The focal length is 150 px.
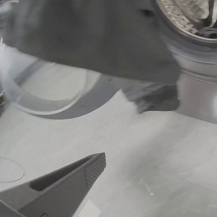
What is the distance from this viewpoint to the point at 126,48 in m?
0.133

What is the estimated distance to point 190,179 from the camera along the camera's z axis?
417 millimetres

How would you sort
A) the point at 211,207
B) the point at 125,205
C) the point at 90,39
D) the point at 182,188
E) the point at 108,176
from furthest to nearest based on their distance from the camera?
the point at 108,176 → the point at 125,205 → the point at 182,188 → the point at 211,207 → the point at 90,39

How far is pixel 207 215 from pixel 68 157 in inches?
27.09

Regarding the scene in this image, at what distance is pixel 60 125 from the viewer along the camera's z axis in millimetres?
1104

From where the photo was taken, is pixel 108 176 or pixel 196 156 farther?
pixel 108 176

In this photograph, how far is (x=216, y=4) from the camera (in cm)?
35.1

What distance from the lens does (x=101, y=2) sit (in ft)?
0.368

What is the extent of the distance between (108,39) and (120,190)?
565 mm

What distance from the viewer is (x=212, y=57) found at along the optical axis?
0.272 metres

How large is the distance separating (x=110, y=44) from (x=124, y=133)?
2.022 ft

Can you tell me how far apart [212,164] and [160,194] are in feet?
0.640

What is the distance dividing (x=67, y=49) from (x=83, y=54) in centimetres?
1.3

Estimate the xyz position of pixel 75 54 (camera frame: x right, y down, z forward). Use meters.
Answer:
(-0.027, -0.040, 0.118)

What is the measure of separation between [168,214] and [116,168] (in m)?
0.272

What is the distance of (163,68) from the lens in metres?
0.156

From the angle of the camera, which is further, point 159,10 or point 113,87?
point 113,87

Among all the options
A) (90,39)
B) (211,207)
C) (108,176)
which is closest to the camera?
(90,39)

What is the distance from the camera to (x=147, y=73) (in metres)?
0.150

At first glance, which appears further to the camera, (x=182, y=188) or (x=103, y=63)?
(x=182, y=188)

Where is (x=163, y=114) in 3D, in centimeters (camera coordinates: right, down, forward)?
(23.6, 3.2, 64.4)

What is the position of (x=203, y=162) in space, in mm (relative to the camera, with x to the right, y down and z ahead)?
(288, 191, 418)

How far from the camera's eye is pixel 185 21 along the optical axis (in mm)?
487
